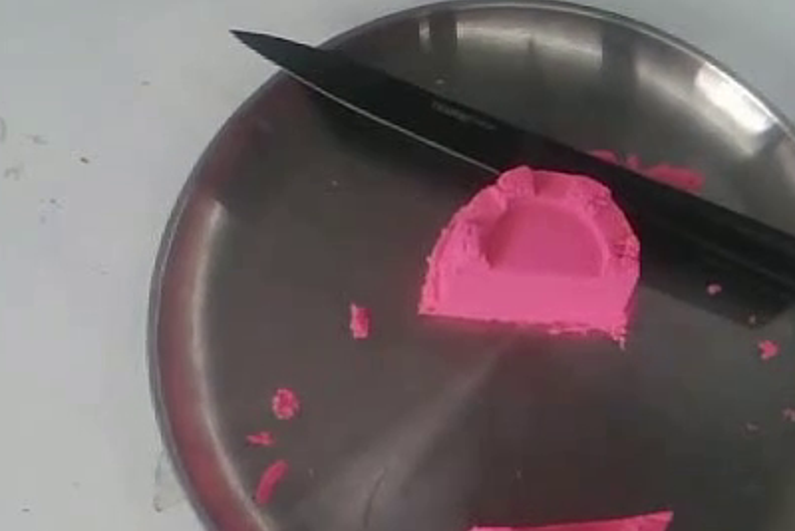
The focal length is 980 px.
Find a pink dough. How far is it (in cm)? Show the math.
Pixel: (539, 251)
Endpoints: (441, 236), (638, 262)
Span in pixels = √((638 - 441)² + (262 - 236)²) = 199 px
Actual span ≈ 7.0 cm
Depth = focal length × actual span / span in pixels = 980 × 7.0 / 199 = 34.5 cm
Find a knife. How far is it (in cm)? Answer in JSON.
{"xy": [726, 237], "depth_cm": 36.2}
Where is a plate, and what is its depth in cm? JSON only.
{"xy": [434, 430], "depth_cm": 34.7}
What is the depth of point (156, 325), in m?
0.344
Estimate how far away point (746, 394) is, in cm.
35.5
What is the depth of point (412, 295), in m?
0.361
